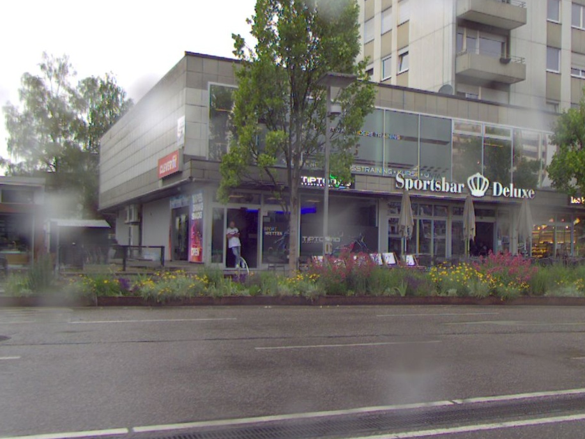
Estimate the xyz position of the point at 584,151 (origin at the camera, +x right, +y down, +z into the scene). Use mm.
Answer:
(12511, -2807, 26760)

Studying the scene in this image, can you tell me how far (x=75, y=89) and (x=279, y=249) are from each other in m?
52.8

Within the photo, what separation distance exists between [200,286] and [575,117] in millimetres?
20734

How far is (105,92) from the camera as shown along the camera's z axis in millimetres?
69990

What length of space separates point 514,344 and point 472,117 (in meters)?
22.0

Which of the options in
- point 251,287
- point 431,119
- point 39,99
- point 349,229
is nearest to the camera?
point 251,287

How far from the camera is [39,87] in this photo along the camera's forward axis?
64.4 meters

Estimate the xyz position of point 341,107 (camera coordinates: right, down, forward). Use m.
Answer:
(1.70, -3.64, 21.45)

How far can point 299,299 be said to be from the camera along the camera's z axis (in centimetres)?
1433

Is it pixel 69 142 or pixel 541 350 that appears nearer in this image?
pixel 541 350

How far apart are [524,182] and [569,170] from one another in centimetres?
468

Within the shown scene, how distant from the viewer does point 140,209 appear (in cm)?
3376

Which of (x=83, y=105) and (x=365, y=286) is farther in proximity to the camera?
(x=83, y=105)

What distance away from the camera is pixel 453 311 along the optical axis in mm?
12857

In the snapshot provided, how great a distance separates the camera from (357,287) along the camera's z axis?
15.0m

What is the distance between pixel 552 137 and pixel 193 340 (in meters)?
24.7

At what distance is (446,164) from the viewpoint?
28.7 meters

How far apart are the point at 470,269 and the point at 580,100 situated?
1619 cm

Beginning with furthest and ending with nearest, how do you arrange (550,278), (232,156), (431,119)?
(431,119)
(232,156)
(550,278)

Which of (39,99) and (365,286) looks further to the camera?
(39,99)

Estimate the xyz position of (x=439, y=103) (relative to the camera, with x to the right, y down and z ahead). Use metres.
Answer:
(6.73, -5.09, 28.63)

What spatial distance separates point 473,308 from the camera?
48.1ft

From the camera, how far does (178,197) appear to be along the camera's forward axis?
87.9ft
